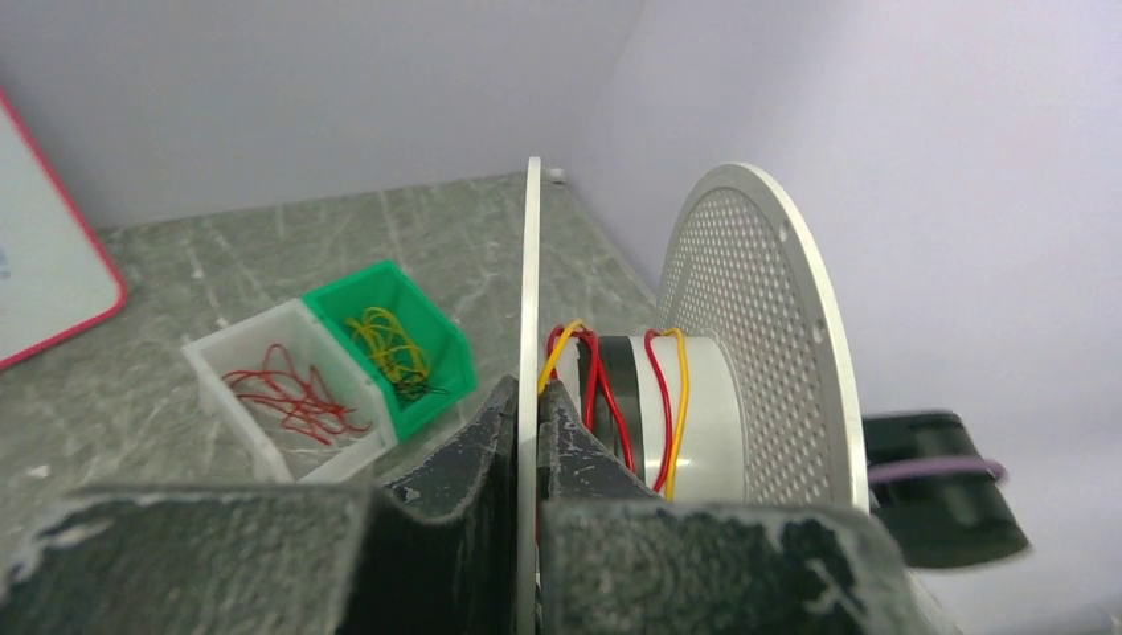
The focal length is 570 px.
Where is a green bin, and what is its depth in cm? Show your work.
Pixel: (445, 349)
Endpoints: (353, 272), (446, 409)
Size in the image = sqrt((446 - 353)^2 + (409 - 272)^2) = 166 px
Actual size ≈ 18.7 cm
Depth = focal length * actual size / size in the image = 570 * 18.7 / 166 = 64.2 cm
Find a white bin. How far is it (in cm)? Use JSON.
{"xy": [212, 364], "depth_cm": 54.2}
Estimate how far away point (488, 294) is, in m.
0.822
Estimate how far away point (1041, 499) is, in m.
0.681
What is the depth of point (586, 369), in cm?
17.3
